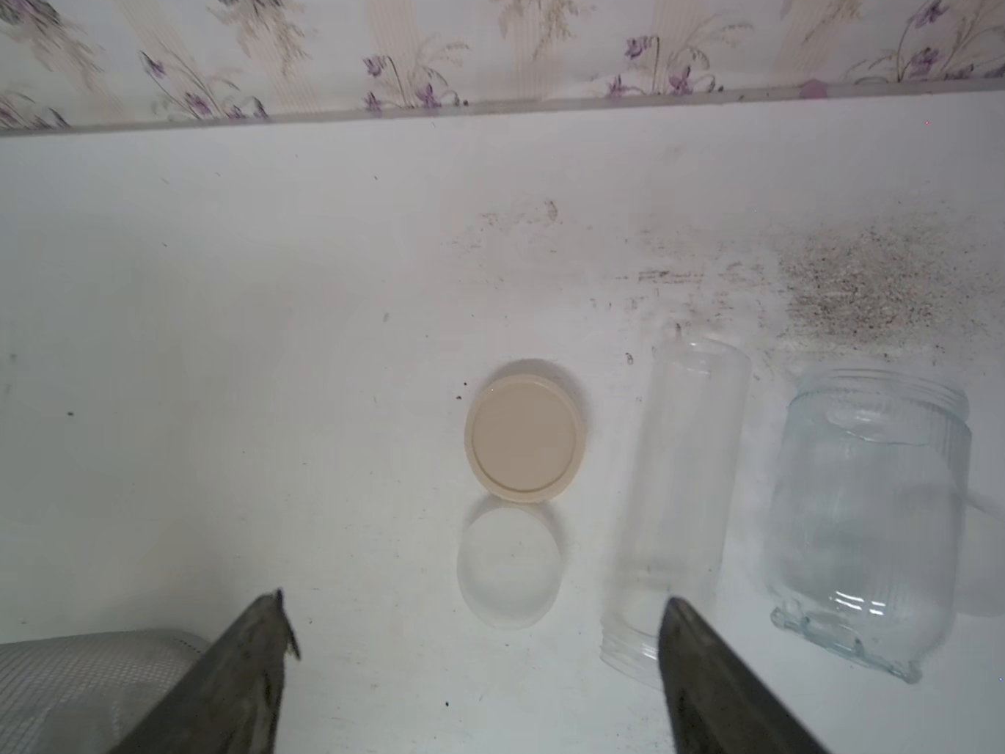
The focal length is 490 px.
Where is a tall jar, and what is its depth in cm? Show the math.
Position in the image: (686, 502)
Edges: (626, 503), (727, 521)
Size in pixels = sqrt((727 - 626)**2 + (521 - 503)**2) = 103 px
True size ~ 6.2 cm
Distance = focal length * true size / size in pixels = 490 * 6.2 / 103 = 29.5 cm
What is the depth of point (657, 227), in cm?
38.6
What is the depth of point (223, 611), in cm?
33.3
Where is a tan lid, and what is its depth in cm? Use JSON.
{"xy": [524, 438], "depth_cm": 33.7}
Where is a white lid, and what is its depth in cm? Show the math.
Position in the image: (510, 566)
Edges: (456, 558), (562, 574)
Size in pixels = sqrt((562 - 456)**2 + (574 - 558)**2) = 107 px
True size ~ 6.7 cm
Distance = focal length * true size / size in pixels = 490 * 6.7 / 107 = 30.7 cm
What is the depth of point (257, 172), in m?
0.459
